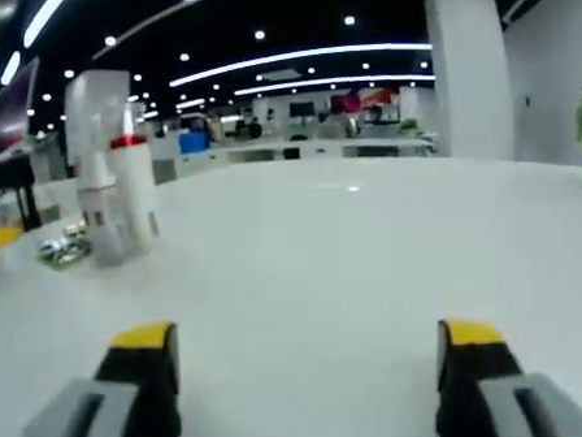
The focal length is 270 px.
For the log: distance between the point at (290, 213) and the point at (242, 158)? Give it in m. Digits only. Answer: 2.66
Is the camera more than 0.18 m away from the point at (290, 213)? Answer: yes
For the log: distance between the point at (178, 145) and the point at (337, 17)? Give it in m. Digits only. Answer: 2.85
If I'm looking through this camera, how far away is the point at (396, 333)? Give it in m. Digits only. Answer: 0.14
